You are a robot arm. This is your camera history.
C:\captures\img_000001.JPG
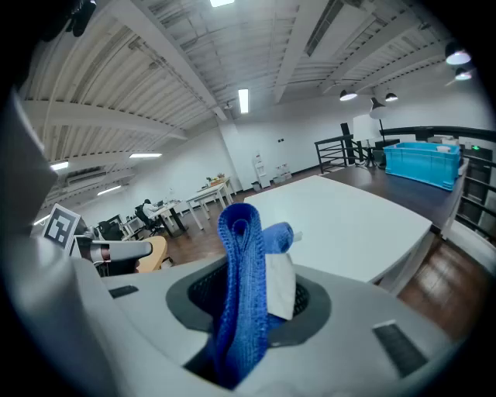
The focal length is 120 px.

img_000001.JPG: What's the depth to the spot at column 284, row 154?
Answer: 3.68 meters
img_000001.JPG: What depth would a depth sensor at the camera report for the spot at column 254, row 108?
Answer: 3.28 meters
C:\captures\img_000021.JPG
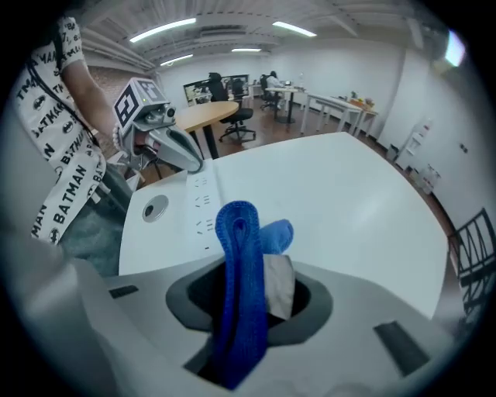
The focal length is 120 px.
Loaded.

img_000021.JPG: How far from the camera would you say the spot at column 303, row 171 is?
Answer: 0.23 meters
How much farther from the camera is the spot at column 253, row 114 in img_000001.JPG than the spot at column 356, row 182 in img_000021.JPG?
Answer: 3.16 meters
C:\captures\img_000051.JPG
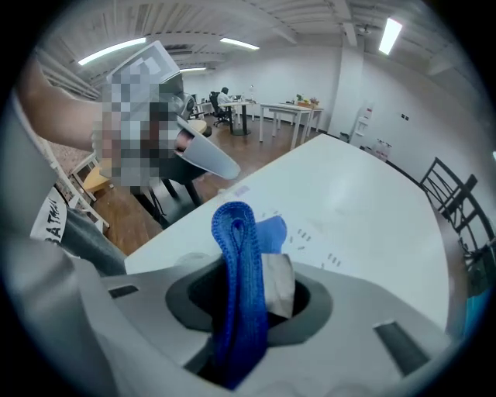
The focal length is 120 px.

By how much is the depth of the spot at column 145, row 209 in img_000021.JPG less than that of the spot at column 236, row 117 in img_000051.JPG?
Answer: 3.63 meters
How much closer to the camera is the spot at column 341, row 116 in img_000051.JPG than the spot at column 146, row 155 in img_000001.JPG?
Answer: 0.48 meters
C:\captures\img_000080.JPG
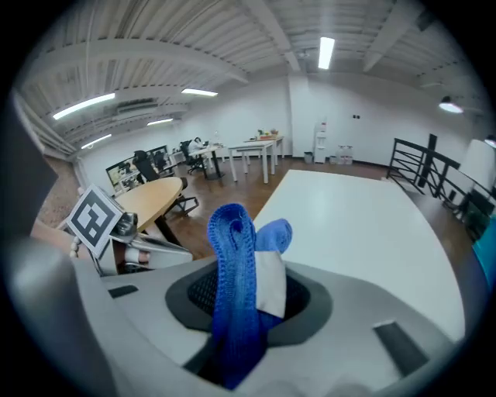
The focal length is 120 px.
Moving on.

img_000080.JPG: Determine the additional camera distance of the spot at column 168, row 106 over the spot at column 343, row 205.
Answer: 3.39 meters
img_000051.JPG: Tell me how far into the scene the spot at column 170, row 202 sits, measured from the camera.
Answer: 1.17 meters
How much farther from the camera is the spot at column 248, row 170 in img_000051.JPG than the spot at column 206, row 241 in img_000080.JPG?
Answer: 0.39 meters
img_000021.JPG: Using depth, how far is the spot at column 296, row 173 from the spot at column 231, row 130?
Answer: 2.10 meters
